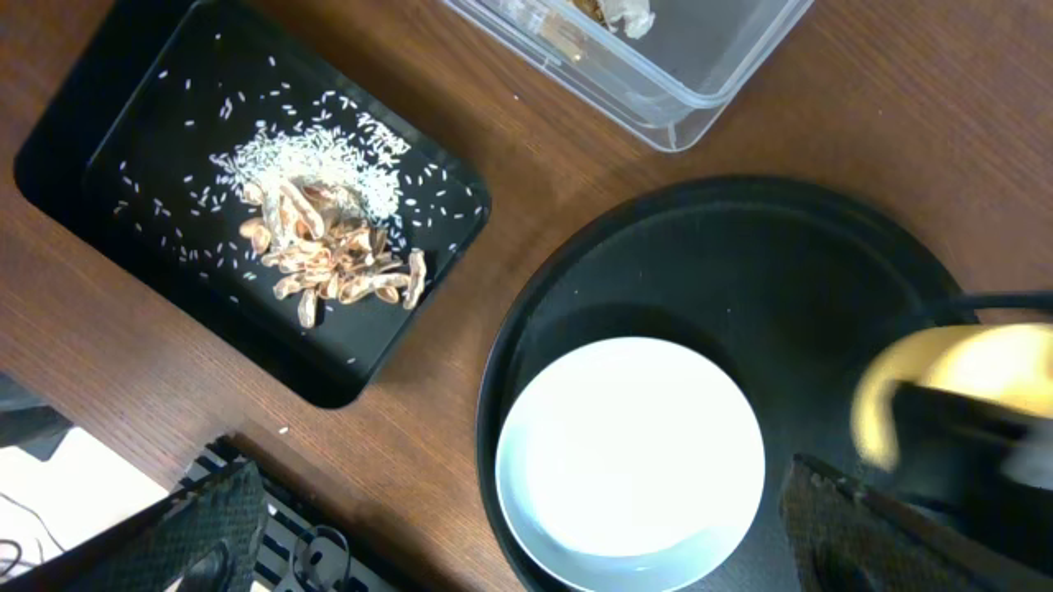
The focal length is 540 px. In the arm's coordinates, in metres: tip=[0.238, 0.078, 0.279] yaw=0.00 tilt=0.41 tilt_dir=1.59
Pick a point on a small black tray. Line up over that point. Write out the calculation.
Small black tray: pixel (744, 268)
Spot straight below the gripper: (530, 325)
Error right in the picture ≈ 0.152 m
Error up in the picture ≈ 0.042 m
Picture right, in the arm's axes = (cos(yaw), sin(yaw)) = (cos(0.00), sin(0.00)) = (1.000, 0.000)
Picture up, in the arm's axes = (-sin(yaw), cos(yaw)) = (0.000, 1.000)
Move = error right × picture right + error up × picture up = 0.152 × (1.000, 0.000) + 0.042 × (0.000, 1.000) = (0.152, 0.042) m
Target = tip + move = (0.238, 0.078) + (0.152, 0.042) = (0.390, 0.120) m
Length of the move = √(0.152² + 0.042²) = 0.158 m
Lined up to begin with (within 0.02 m)? 0.158 ≥ 0.02, so no
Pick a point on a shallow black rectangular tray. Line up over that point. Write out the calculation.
Shallow black rectangular tray: pixel (96, 163)
Spot straight below the gripper: (530, 325)
Error right in the picture ≈ -0.313 m
Error up in the picture ≈ 0.113 m
Picture right, in the arm's axes = (cos(yaw), sin(yaw)) = (cos(0.00), sin(0.00)) = (1.000, 0.000)
Picture up, in the arm's axes = (-sin(yaw), cos(yaw)) = (0.000, 1.000)
Move = error right × picture right + error up × picture up = -0.313 × (1.000, 0.000) + 0.113 × (0.000, 1.000) = (-0.313, 0.113) m
Target = tip + move = (0.238, 0.078) + (-0.313, 0.113) = (-0.075, 0.191) m
Length of the move = √((-0.313)² + 0.113²) = 0.333 m
Lined up to begin with (within 0.02 m)? 0.333 ≥ 0.02, so no
